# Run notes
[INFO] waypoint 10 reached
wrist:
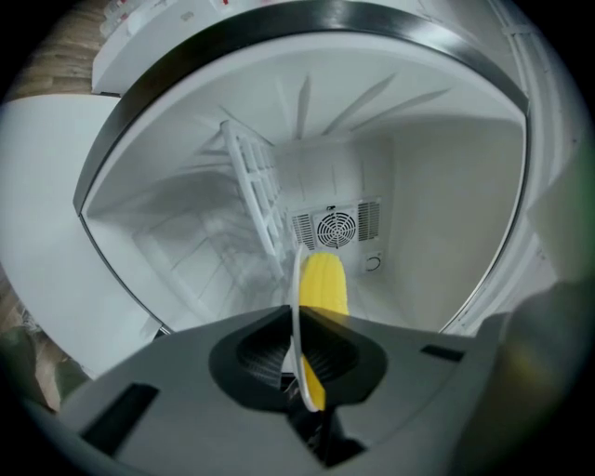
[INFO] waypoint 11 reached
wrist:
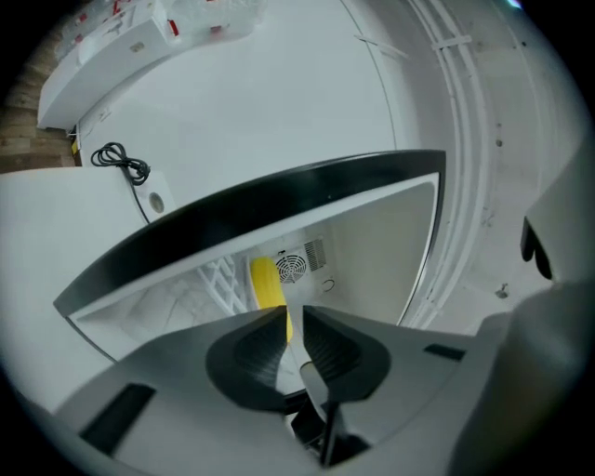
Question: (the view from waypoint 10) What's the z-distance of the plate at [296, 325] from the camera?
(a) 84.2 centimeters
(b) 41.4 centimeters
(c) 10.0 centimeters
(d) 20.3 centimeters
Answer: (c) 10.0 centimeters

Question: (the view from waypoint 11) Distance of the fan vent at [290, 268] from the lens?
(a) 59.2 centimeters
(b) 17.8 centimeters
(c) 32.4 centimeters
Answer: (c) 32.4 centimeters

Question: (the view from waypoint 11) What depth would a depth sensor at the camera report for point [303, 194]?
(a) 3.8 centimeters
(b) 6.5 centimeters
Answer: (b) 6.5 centimeters

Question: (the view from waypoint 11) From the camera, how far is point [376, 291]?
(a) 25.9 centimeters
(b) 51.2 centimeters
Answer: (a) 25.9 centimeters

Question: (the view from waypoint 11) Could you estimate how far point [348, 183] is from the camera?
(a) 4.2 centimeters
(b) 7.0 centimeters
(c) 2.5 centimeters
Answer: (b) 7.0 centimeters

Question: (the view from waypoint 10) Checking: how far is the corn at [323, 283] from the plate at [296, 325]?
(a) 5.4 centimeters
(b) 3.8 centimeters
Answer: (a) 5.4 centimeters

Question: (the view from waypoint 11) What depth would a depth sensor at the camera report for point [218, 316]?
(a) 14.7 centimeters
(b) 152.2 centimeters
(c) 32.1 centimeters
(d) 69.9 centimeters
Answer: (c) 32.1 centimeters

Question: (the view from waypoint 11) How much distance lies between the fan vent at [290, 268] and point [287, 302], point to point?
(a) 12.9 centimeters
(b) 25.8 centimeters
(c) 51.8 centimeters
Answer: (a) 12.9 centimeters

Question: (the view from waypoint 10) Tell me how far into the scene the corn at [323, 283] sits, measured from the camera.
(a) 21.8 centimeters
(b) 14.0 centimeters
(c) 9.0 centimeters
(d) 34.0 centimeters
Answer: (b) 14.0 centimeters

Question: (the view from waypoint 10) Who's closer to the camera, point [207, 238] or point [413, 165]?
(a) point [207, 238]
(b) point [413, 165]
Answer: (b) point [413, 165]

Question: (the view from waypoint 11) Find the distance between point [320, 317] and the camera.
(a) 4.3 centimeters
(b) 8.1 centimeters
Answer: (b) 8.1 centimeters

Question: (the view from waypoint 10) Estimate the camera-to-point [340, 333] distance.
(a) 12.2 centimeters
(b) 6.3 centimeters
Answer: (b) 6.3 centimeters

